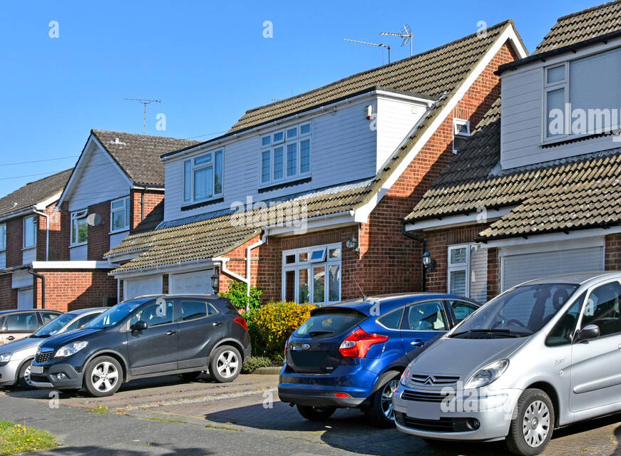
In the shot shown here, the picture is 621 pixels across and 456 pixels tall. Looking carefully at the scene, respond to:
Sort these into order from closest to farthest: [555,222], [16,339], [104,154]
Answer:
[555,222], [16,339], [104,154]

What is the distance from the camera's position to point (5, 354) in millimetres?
17007

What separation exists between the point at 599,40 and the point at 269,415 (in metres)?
8.99

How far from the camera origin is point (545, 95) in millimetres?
16742

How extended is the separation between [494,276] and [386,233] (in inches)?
141

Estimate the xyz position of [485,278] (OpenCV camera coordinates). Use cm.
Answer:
(331, 96, 1648)

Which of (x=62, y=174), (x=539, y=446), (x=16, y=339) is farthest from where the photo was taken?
(x=62, y=174)

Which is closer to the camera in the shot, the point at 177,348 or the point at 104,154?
the point at 177,348

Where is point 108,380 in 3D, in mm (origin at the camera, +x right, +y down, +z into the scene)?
(-3548, 2677, 14886)

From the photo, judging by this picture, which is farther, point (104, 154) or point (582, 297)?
point (104, 154)

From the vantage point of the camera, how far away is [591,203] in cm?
1435

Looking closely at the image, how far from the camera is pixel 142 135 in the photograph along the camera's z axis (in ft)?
114

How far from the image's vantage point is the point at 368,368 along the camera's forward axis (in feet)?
33.6

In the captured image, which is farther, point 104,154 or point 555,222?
point 104,154

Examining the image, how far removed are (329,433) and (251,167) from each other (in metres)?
14.3

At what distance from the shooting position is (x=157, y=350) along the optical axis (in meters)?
15.3

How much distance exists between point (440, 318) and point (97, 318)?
295 inches

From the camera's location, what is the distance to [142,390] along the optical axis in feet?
51.2

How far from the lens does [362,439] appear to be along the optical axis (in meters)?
9.82

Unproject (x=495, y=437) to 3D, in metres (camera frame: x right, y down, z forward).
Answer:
(1.77, 2.01, 8.25)

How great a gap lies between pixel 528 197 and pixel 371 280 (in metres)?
4.37

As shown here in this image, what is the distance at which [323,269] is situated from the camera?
20.3 meters

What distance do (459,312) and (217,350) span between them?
6.03 metres
